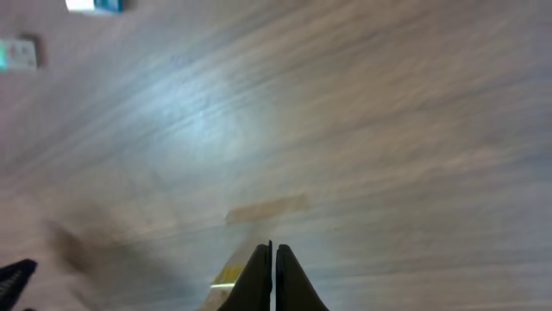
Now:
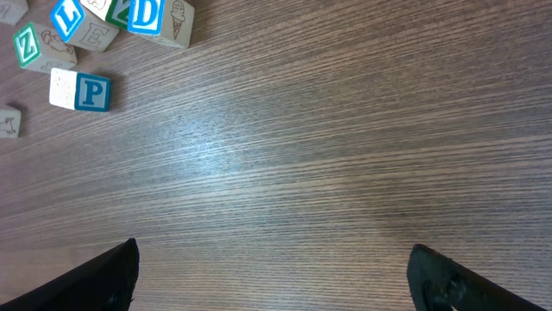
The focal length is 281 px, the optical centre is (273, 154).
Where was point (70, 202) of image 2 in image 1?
[108, 113]
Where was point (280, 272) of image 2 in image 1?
[314, 107]
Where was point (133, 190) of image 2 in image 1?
[166, 80]
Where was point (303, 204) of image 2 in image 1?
[324, 39]
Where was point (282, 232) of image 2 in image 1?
[310, 71]
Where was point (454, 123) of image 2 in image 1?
out of view
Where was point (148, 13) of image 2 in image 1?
out of view
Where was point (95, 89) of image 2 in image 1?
out of view
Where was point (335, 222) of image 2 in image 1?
[354, 46]
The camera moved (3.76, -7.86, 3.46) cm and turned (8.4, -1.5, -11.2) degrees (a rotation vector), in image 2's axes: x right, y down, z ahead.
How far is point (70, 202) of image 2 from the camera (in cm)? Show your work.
In image 1: (108, 113)
Lens distortion: small
Corrected for the turn = (108, 113) rotated by (-8.4, 1.5, 11.2) degrees = (127, 125)
Shift in y = 125 - 202 = -77 px
Pixels from centre = 125 - 154 = -29 px
Depth = (focal length × move down - pixels from centre × move ahead) / shift = (281 × (-7.86) - (-29) × 3.46) / (-77) = (-2208.66 - (-100.34)) / (-77) = -2108.32 / (-77) = 27.4 cm
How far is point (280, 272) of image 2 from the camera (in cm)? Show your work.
In image 1: (314, 107)
Lens distortion: small
Corrected for the turn = (314, 107) rotated by (-8.4, 1.5, 11.2) degrees = (325, 158)
Shift in y = 158 - 272 = -114 px
Pixels from centre = 158 - 154 = 4 px
Depth = (focal length × move down - pixels from centre × move ahead) / shift = (281 × (-7.86) - 4 × 3.46) / (-114) = (-2208.66 - 13.84) / (-114) = -2222.5 / (-114) = 19.5 cm
